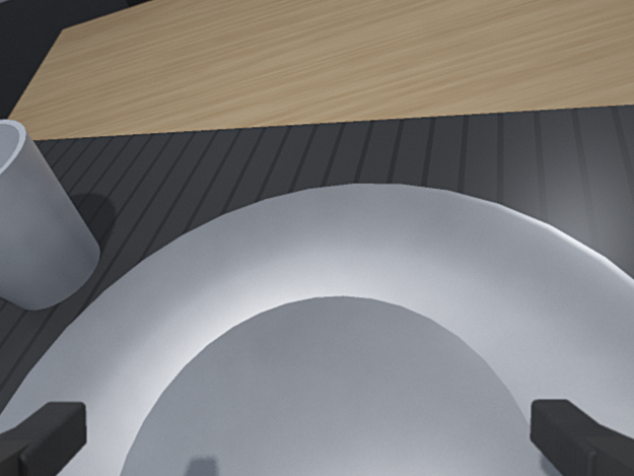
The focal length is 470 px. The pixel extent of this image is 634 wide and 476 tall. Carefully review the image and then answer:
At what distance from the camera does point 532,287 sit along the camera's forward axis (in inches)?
6.81

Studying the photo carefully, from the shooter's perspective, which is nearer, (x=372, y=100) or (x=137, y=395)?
(x=137, y=395)

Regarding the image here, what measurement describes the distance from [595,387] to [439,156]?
140 mm

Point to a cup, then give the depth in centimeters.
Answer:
(15, 219), 20.9 centimeters

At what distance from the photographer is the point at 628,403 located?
0.141 meters

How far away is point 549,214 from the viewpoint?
209mm

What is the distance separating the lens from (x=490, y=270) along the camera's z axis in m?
0.183

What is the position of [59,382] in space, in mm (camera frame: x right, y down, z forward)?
(-108, 60, 196)

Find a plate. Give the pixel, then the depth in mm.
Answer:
(353, 359), 182 mm

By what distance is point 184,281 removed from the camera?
219mm

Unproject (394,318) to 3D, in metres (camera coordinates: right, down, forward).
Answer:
(0.031, 0.033, 0.189)

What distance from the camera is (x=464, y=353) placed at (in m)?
0.173

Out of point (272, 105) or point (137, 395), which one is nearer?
point (137, 395)

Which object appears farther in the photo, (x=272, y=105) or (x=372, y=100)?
(x=272, y=105)

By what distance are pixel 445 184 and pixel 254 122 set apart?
0.483 ft

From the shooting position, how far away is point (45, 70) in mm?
488

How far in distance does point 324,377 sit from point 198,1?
0.475 m

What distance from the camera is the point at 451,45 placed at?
0.322 meters

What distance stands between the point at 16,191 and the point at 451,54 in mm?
270
